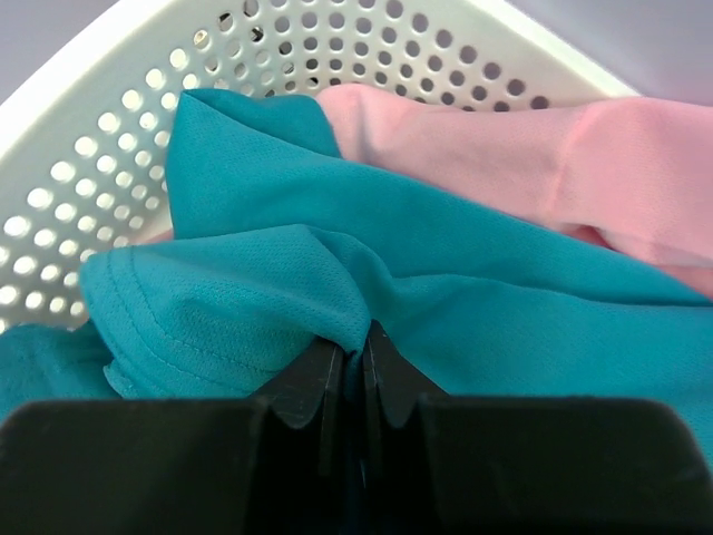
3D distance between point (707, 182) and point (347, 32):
14.6 cm.
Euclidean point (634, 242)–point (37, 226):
21.6 cm.
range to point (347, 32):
18.4 cm.
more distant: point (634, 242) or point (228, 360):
Point (634, 242).
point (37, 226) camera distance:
15.6 cm.
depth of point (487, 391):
14.1 cm.
